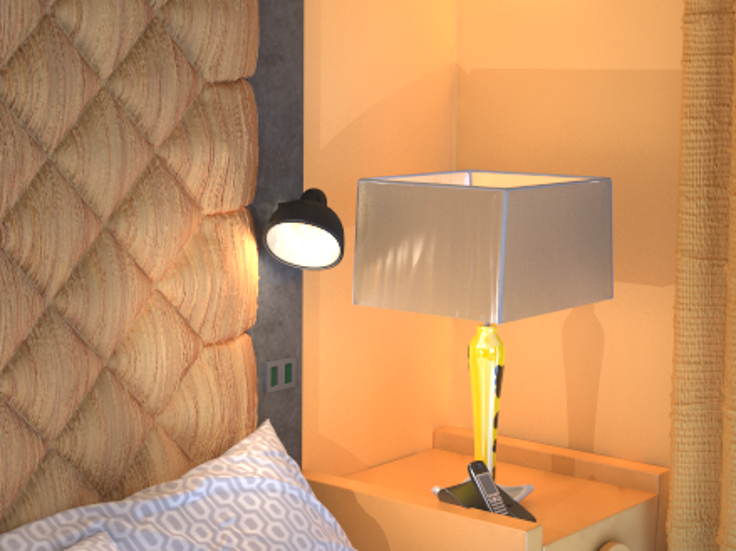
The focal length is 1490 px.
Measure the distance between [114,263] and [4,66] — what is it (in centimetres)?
48

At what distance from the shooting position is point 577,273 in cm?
350

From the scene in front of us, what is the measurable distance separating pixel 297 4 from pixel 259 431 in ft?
3.30

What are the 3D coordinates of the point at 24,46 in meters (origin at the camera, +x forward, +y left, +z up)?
(2.87, 0.67, 0.45)

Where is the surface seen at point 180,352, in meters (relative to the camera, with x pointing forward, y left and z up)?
(3.24, 0.41, -0.17)

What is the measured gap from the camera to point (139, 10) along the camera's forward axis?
306 centimetres

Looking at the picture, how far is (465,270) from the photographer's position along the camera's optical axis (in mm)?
3317

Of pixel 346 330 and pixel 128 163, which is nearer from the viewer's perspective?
pixel 128 163

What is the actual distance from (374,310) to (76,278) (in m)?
1.10

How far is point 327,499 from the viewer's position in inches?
143

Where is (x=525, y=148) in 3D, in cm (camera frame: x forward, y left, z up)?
(400, -42, 34)

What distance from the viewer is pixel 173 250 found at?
126 inches

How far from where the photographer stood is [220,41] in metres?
3.25

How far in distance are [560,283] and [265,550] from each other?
0.92 meters

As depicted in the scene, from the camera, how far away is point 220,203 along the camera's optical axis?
332cm

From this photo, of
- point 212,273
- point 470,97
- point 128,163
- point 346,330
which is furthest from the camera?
point 470,97

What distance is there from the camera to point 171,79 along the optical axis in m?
3.14

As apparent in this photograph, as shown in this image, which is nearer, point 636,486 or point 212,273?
point 212,273

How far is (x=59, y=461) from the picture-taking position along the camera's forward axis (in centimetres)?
303

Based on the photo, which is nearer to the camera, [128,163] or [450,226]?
[128,163]

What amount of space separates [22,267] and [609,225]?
56.7 inches

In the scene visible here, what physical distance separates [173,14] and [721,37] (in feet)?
4.19

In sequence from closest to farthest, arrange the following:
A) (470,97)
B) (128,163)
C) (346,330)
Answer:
(128,163)
(346,330)
(470,97)
